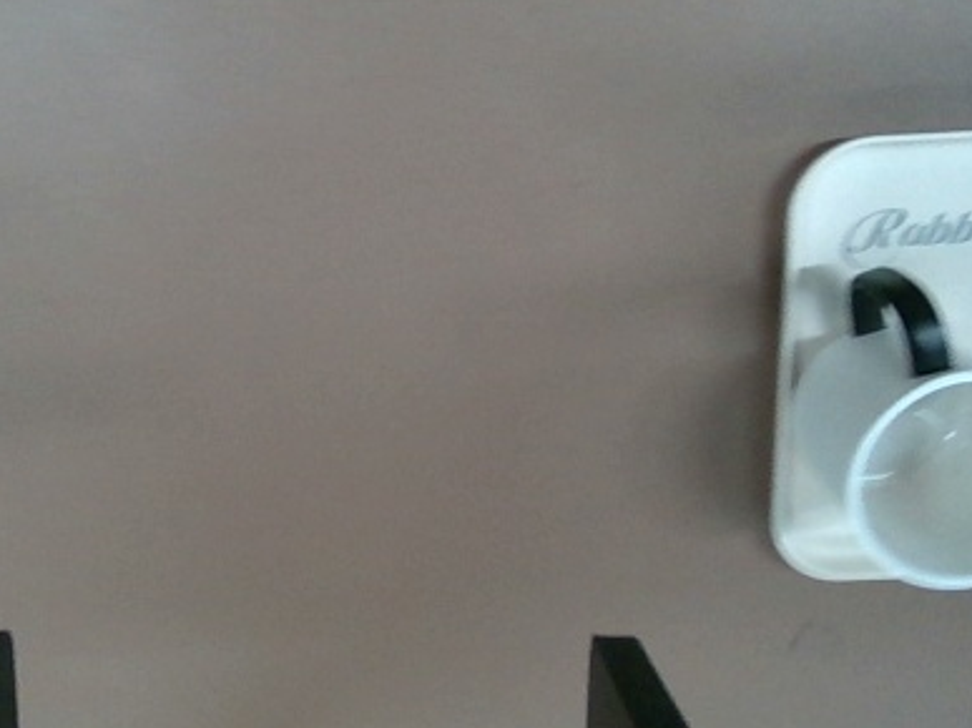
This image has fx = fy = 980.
> Which way should the black handle be pushed to move it toward the middle of the photo, right or left?
left
> Gripper's trailing side when heading for the cup, camera view: right or left?
left
> Which vertical edge of the frame is not the closest one to the cup, right or left?
left
